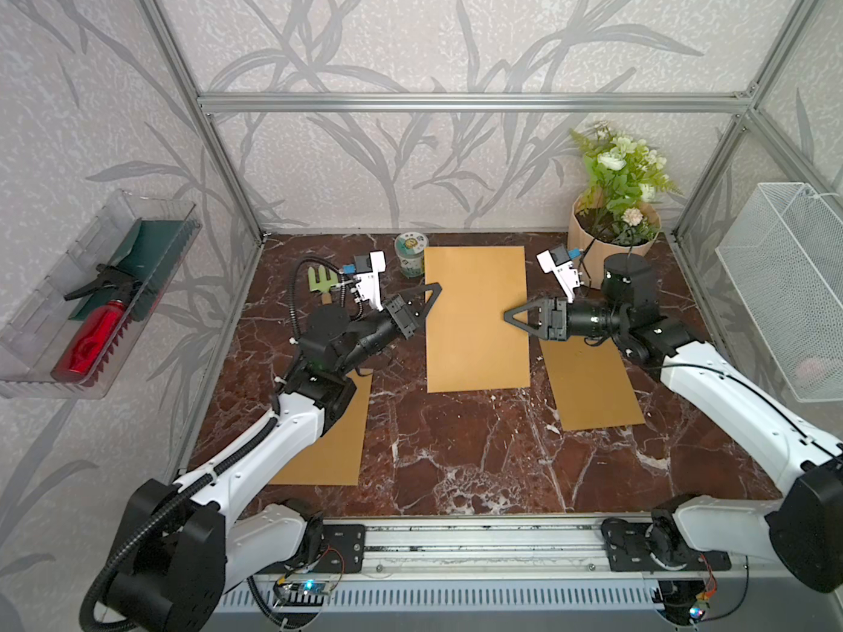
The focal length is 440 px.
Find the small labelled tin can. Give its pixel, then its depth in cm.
(411, 246), 108.6 cm
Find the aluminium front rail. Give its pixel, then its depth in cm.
(552, 547), 76.4 cm
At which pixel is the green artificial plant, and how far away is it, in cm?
(625, 179), 92.6 cm
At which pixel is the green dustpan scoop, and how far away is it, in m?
(148, 249), 0.767 m
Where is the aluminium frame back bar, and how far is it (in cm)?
(482, 101), 97.0 cm
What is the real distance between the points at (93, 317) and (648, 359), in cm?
76.0
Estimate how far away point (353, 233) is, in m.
1.235
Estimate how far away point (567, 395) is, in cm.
92.9
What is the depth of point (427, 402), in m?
0.923
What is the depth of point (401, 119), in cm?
101.5
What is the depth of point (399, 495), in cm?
80.9
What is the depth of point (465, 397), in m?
0.930
